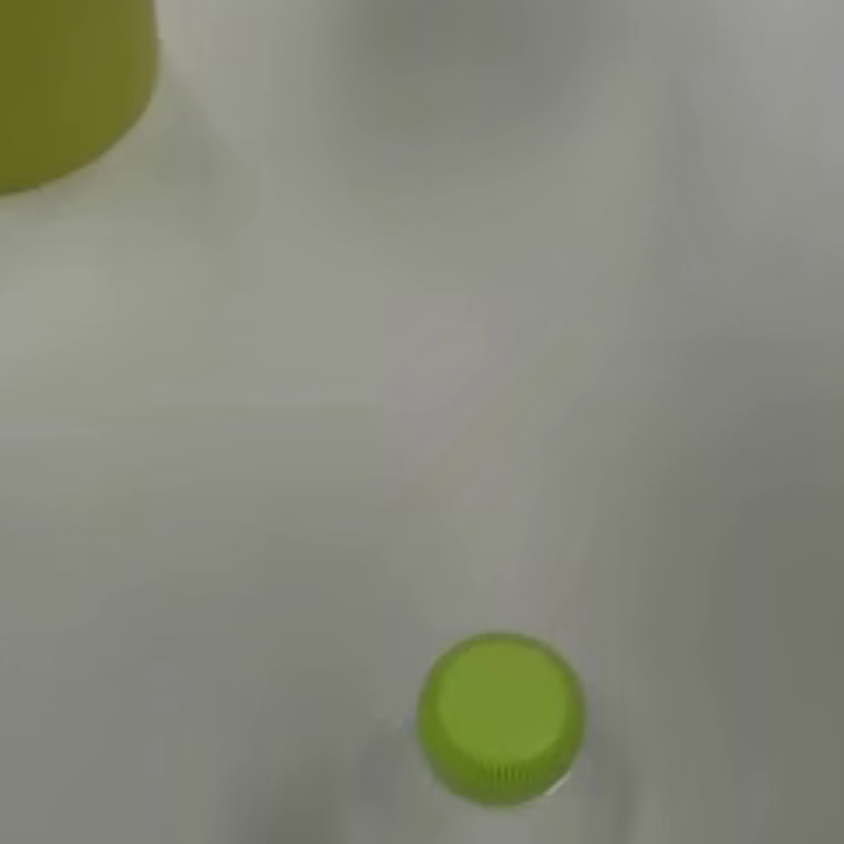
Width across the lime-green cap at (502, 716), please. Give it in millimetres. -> Around 30 millimetres.
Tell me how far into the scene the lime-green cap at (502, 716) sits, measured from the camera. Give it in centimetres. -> Around 25.1 centimetres.
